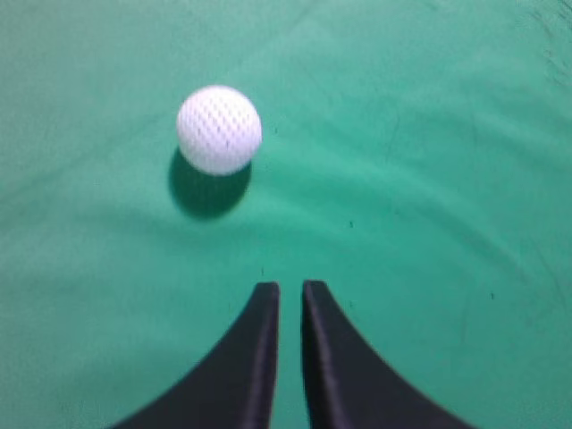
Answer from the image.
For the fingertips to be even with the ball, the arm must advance 8.8 cm.
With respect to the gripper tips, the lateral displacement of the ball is 3.2 cm to the left.
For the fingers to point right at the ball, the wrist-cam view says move up.
